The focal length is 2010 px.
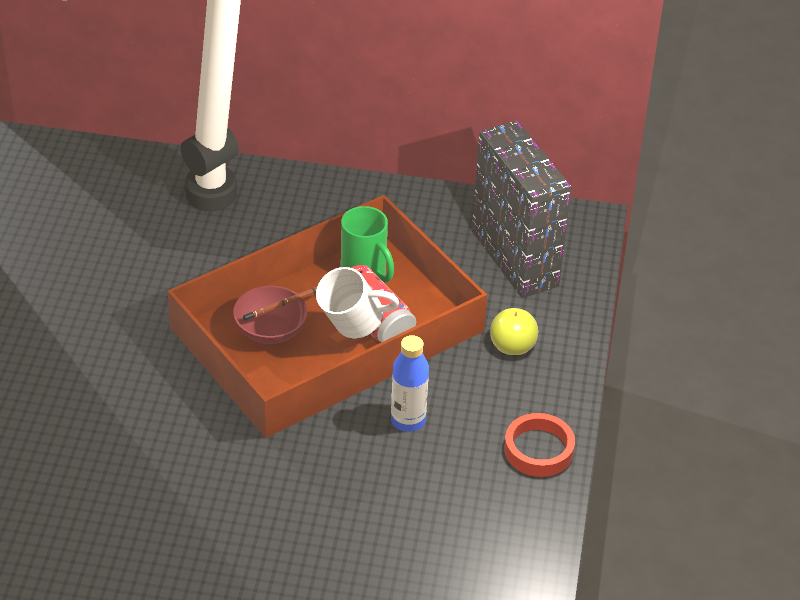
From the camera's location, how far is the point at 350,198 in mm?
3159

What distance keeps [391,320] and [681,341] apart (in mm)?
1107

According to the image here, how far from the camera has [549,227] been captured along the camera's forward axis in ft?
9.613

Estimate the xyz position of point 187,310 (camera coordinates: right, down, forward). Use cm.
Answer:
(-30.2, 1.5, 286.3)

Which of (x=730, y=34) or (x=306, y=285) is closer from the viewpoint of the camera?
(x=306, y=285)

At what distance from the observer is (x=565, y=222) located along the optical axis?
293.9 cm

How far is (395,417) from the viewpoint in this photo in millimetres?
2804

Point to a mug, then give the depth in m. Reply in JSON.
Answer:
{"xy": [352, 302], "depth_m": 2.905}

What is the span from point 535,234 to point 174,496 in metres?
0.652

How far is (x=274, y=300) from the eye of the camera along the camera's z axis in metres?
2.959

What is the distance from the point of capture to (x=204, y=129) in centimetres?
302.4

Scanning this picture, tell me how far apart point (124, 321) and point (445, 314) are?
1.557 feet

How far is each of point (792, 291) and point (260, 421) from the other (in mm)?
1520

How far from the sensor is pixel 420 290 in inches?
118.57

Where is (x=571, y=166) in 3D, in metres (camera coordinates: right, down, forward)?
(0.287, -0.224, 3.374)

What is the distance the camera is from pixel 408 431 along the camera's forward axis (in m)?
2.812

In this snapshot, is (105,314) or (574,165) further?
(574,165)

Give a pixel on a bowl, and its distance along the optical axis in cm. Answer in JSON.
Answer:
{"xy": [272, 320], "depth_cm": 295.1}

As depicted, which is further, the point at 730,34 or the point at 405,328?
the point at 730,34
